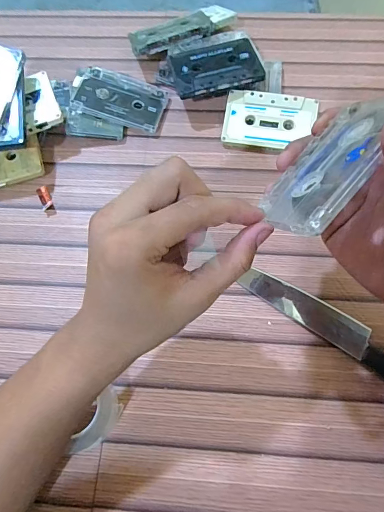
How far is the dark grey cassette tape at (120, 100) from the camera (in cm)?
42.1
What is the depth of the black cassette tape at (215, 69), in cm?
41.1
